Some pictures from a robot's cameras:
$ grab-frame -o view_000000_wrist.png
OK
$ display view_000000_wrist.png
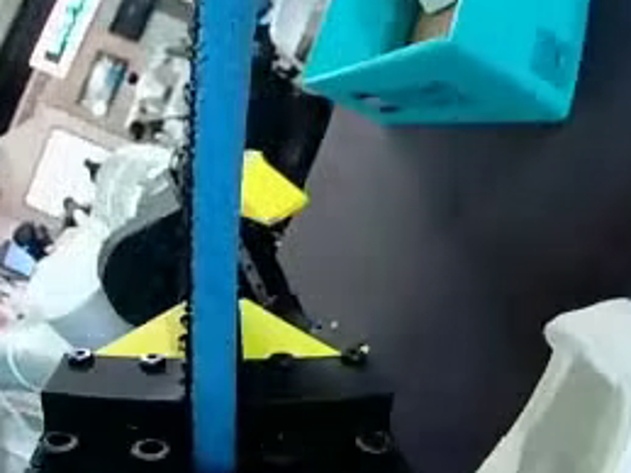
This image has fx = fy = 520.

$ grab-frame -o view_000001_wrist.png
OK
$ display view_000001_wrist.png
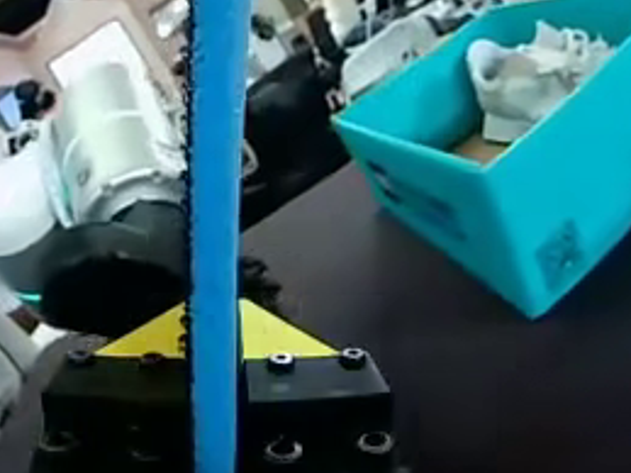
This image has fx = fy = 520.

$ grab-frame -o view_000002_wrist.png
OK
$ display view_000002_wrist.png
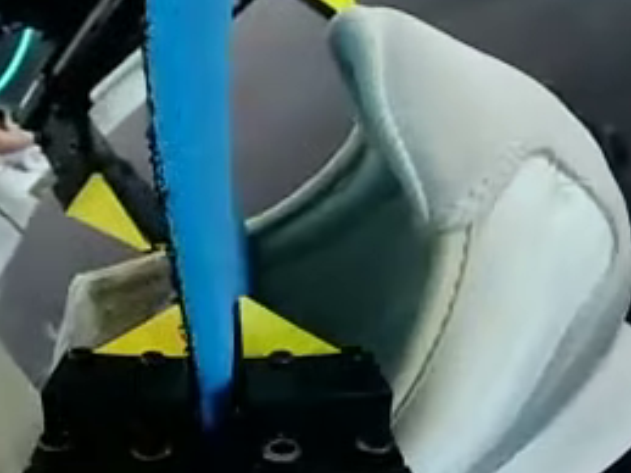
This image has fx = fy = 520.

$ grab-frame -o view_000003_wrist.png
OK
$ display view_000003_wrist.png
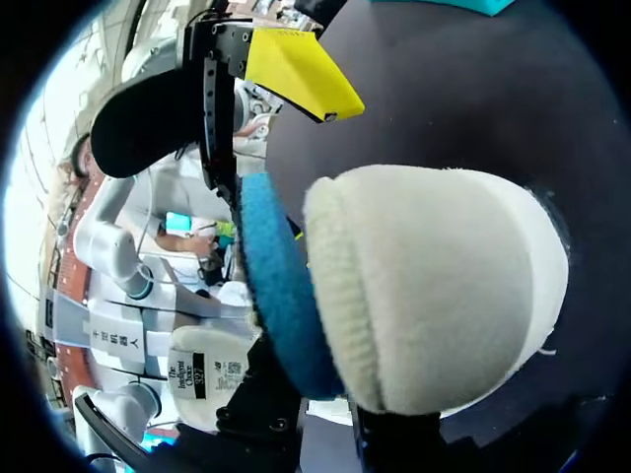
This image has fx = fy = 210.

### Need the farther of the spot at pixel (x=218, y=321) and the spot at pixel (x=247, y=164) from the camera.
spot at pixel (x=247, y=164)

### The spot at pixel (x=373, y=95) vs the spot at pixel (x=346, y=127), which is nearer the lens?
spot at pixel (x=373, y=95)

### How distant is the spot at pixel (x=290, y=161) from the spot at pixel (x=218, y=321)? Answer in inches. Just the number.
24.4

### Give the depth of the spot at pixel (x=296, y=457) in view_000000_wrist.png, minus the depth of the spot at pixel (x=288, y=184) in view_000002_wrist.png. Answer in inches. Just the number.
-9.7

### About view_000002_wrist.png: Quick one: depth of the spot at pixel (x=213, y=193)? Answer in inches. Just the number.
2.6

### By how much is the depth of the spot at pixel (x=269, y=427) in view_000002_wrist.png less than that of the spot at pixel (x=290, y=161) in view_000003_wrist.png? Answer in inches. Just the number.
14.3

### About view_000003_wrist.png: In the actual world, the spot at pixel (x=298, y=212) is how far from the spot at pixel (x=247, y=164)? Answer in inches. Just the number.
24.2

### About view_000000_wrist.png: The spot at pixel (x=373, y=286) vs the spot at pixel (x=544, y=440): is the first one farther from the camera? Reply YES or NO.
YES

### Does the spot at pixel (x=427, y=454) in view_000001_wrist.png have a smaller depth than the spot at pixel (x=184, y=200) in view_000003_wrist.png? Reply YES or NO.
YES

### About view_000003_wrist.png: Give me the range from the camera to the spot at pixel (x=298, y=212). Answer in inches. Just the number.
14.3

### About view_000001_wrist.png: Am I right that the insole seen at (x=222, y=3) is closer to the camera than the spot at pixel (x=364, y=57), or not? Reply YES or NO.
YES

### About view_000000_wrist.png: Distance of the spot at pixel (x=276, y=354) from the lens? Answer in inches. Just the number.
3.7

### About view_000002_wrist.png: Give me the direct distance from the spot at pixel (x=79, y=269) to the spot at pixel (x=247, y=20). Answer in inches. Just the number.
17.6

